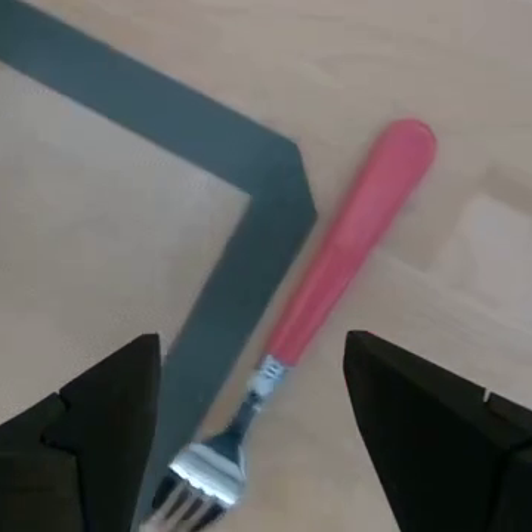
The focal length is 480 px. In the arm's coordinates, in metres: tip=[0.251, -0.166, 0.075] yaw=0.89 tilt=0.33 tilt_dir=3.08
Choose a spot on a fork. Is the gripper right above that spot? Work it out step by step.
Fork: pixel (321, 296)
Spot straight below the gripper: (272, 298)
Offset right in the picture ≈ 0.017 m
Offset up in the picture ≈ 0.002 m
Picture right, in the arm's axes = (cos(yaw), sin(yaw)) = (cos(0.89), sin(0.89)) = (0.629, 0.777)
Picture up, in the arm's axes = (-sin(yaw), cos(yaw)) = (-0.777, 0.629)
Move = offset right · picture right + offset up · picture up = 0.017 · (0.629, 0.777) + 0.002 · (-0.777, 0.629) = (0.009, 0.014) m
New position = tip + move = (0.251, -0.166) + (0.009, 0.014) = (0.260, -0.152) m
Length of the move = √(0.009² + 0.014²) = 0.017 m
Lined up (within 0.02 m)? 0.017 < 0.02, so yes
